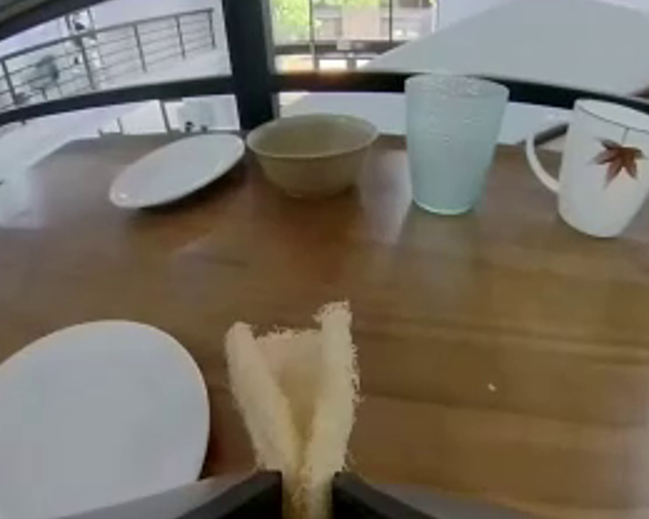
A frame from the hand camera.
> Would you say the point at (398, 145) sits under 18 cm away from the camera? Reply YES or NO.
NO
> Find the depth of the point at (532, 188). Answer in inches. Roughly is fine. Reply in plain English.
Relative to the camera, the point at (532, 188) sits at a depth of 13 in.
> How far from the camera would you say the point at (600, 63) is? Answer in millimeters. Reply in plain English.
The estimated depth of the point at (600, 63) from the camera is 1465 mm.
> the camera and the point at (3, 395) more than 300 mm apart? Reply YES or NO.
NO
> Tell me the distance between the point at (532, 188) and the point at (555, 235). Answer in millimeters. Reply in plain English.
The vector from the point at (532, 188) to the point at (555, 235) has a length of 83 mm.
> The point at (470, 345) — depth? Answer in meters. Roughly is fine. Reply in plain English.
From the lens, the point at (470, 345) is about 0.20 m away.
